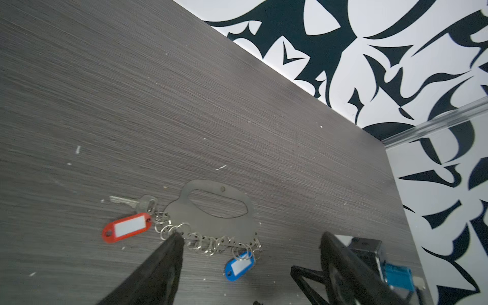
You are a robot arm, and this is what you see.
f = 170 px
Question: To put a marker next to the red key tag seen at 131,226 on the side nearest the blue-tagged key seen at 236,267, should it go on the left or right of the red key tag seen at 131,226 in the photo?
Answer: Right

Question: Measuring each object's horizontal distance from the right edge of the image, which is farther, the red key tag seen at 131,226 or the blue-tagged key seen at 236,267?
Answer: The red key tag

